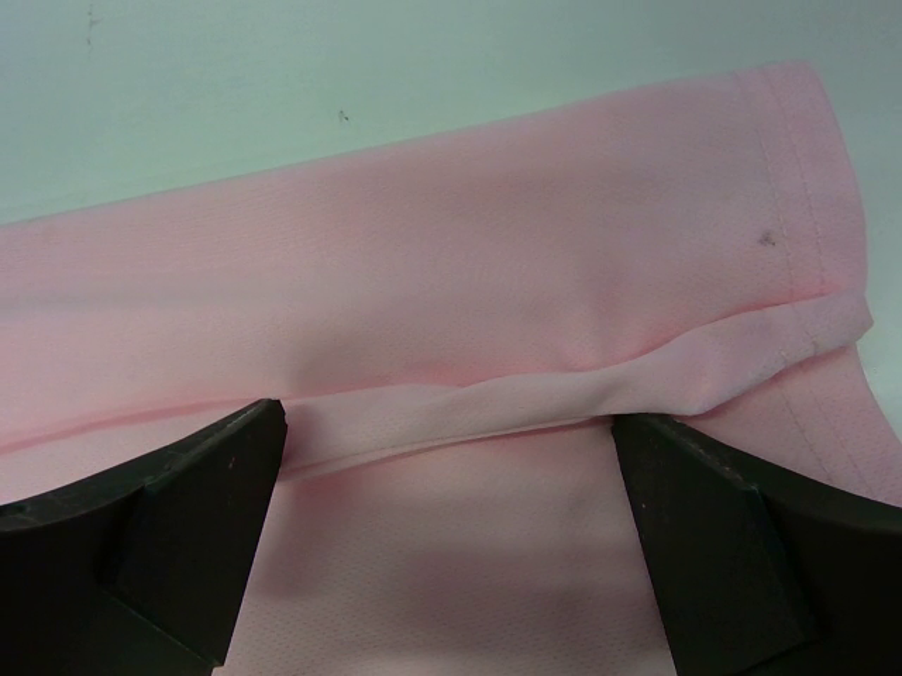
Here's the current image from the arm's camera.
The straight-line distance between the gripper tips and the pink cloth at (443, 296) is 3 centimeters.
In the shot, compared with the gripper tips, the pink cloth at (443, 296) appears higher.
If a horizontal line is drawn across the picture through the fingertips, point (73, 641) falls below it.
